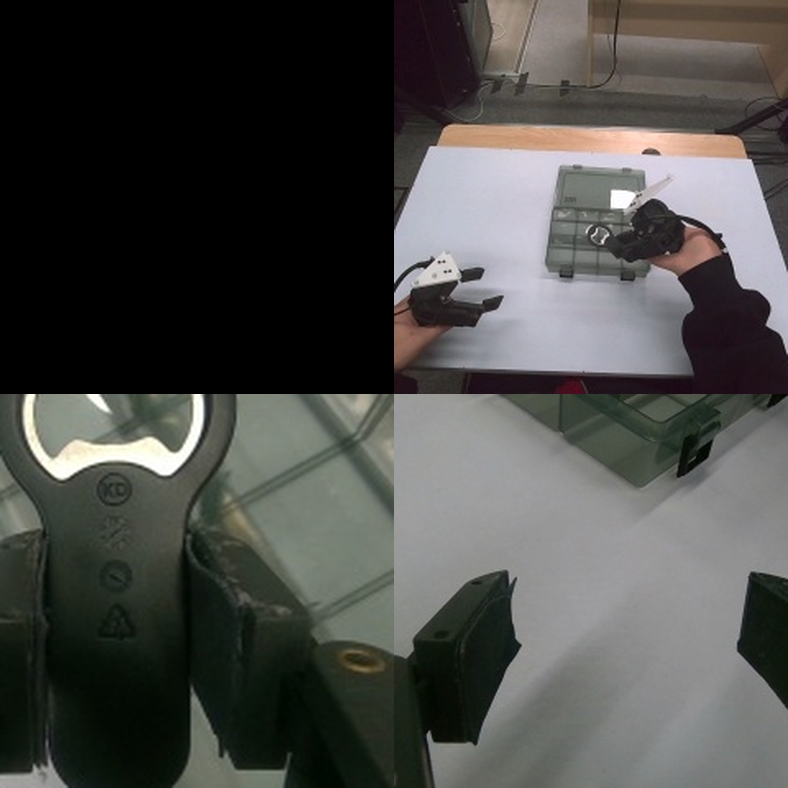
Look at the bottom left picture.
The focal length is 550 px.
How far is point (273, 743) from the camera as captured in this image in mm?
80

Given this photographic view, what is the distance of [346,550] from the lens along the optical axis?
0.678 feet

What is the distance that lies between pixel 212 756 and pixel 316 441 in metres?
0.119

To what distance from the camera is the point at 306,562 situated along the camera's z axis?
0.670ft

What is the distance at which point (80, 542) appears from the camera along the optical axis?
0.087 metres

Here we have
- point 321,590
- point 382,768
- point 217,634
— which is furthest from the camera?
point 321,590

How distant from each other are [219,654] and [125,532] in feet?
0.080

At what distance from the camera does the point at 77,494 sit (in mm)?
87

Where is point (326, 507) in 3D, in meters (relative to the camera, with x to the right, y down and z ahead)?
(0.044, -0.030, 0.210)

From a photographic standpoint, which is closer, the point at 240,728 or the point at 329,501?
the point at 240,728

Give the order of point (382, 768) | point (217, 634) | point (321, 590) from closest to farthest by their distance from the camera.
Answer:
point (382, 768), point (217, 634), point (321, 590)

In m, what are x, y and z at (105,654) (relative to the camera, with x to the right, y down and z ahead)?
(-0.014, 0.010, 0.085)

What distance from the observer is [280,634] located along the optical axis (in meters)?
0.074

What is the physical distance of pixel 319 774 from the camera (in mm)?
72

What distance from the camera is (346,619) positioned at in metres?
0.200

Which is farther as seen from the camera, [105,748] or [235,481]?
[235,481]

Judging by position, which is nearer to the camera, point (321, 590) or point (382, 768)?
point (382, 768)

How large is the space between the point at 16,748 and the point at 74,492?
4.1 centimetres

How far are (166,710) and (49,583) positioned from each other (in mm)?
27

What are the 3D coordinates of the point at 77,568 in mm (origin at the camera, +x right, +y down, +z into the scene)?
(-19, -4, 86)

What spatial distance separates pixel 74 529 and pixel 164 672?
2.7 centimetres

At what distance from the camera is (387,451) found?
0.217 meters

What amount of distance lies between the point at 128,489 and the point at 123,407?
0.138m
